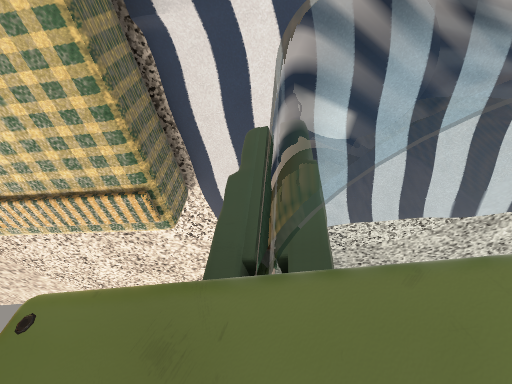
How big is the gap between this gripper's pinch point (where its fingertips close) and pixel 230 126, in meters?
0.300

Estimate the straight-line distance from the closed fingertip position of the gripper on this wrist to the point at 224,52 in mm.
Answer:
268

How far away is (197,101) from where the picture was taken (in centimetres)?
40.7

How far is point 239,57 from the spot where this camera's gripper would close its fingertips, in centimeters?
26.4

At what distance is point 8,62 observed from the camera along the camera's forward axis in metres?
0.289

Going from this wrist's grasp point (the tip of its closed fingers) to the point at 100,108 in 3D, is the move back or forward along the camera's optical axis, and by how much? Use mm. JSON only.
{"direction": "forward", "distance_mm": 174}

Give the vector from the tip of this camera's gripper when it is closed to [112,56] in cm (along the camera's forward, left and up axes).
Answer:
(17.5, 17.5, 12.0)

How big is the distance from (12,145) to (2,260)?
0.597 metres

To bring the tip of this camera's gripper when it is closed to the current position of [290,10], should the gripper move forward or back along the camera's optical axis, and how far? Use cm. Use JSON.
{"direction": "forward", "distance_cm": 18.2}

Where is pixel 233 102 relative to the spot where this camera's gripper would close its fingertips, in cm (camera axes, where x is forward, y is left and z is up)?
(26.2, 4.5, 9.5)

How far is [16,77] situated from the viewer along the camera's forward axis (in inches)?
11.78

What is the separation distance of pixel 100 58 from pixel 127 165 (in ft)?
0.421

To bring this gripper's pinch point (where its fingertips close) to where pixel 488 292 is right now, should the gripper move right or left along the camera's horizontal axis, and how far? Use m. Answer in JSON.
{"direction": "right", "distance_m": 0.020}

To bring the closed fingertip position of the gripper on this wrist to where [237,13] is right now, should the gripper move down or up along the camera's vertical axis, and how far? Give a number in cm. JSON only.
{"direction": "up", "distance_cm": 17.7}

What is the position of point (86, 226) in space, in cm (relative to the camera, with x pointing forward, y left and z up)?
(46.2, 28.0, -5.7)

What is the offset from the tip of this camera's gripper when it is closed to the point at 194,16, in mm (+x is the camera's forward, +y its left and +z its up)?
(191, 85, 175)

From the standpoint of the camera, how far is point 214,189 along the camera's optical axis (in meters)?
0.519

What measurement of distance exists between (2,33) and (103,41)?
87mm

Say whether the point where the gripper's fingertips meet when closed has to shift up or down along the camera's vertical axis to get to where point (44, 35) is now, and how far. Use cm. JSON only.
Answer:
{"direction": "up", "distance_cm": 11.7}

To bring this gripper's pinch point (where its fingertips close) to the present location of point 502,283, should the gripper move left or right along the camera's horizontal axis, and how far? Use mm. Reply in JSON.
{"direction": "right", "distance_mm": 22}
